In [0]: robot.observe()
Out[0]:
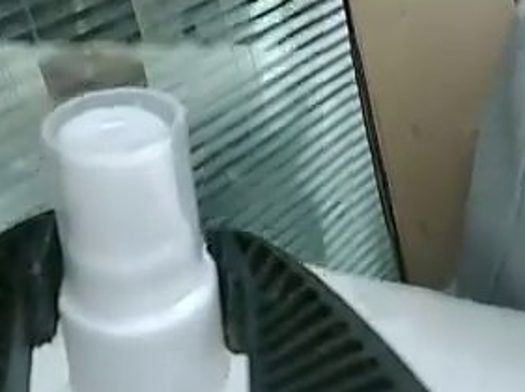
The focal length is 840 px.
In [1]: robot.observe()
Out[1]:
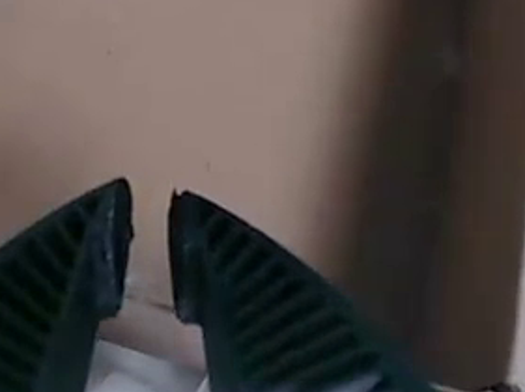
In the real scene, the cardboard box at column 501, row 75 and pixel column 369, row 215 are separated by 5.0 centimetres, point to point.
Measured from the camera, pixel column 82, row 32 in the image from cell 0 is 77.2 centimetres away.
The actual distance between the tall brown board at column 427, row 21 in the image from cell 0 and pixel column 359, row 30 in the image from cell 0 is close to 14.4 centimetres.
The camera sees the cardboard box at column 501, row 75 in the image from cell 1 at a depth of 21.2 centimetres.
